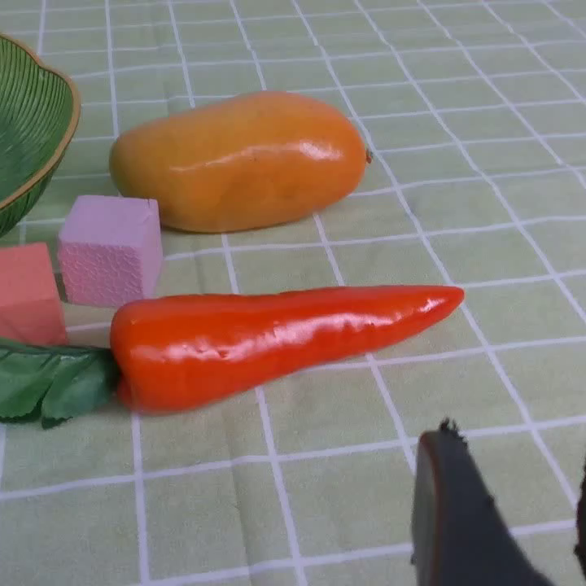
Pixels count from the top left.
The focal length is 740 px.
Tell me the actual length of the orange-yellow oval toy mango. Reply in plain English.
Taking its longest dimension, the orange-yellow oval toy mango measures about 12.0 cm.
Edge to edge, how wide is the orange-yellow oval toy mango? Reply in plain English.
The estimated width of the orange-yellow oval toy mango is 6.3 cm.
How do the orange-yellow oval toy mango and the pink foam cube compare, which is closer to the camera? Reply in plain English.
When the orange-yellow oval toy mango and the pink foam cube are compared by distance to the camera, the closer is the pink foam cube.
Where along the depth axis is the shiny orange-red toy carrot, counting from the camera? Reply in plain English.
Measured from the camera, the shiny orange-red toy carrot is 27.6 cm away.
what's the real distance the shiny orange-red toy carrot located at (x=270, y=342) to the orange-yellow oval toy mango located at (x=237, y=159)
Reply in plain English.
Straight-line distance, the shiny orange-red toy carrot to the orange-yellow oval toy mango: 10.2 cm.
